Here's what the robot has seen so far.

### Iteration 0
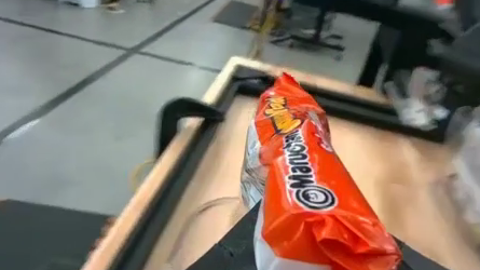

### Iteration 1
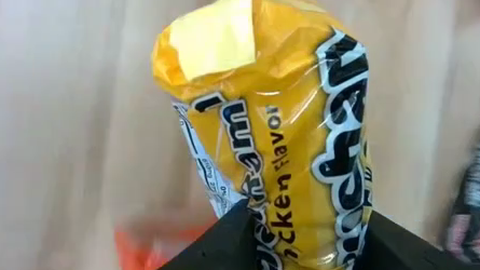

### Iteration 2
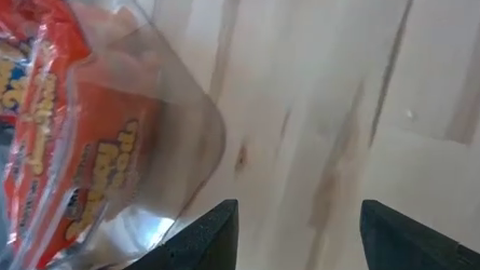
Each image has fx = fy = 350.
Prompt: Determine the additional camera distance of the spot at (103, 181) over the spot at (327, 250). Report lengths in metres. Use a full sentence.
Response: Measured from the camera, the spot at (103, 181) sits behind the spot at (327, 250) by 0.05 metres.

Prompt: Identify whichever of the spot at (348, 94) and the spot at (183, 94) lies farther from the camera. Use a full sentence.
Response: Of the spot at (348, 94) and the spot at (183, 94), the camera is farther from the spot at (183, 94).

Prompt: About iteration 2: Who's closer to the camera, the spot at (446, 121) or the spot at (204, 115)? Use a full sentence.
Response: Looking at the spot at (446, 121) and the spot at (204, 115), the camera sits closer to the spot at (446, 121).

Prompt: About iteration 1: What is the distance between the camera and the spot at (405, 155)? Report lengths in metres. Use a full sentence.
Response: The camera is separated from the spot at (405, 155) by 0.24 metres.

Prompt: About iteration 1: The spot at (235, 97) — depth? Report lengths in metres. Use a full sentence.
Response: The distance between the lens and the spot at (235, 97) is 0.07 metres.

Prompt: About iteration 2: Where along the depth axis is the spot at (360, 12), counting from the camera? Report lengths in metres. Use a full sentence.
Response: As far as I can tell, the spot at (360, 12) is 0.19 metres from the camera.

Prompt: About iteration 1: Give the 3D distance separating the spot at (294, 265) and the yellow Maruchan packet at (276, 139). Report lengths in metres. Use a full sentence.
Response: In the real scene, the spot at (294, 265) and the yellow Maruchan packet at (276, 139) are separated by 0.03 metres, point to point.

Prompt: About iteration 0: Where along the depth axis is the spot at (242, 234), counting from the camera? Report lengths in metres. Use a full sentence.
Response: The spot at (242, 234) sits 0.08 metres from the camera.

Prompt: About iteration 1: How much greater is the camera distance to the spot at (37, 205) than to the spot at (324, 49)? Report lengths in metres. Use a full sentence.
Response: Compared with the spot at (324, 49), the spot at (37, 205) is farther from the lens by 0.09 metres.

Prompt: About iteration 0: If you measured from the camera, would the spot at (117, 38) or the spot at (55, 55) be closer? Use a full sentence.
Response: Comparing the spot at (117, 38) and the spot at (55, 55), the smaller distance from the camera belongs to the spot at (55, 55).

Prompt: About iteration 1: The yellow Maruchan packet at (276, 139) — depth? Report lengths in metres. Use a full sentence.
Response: From where the picture was taken, the yellow Maruchan packet at (276, 139) is about 0.07 metres away.

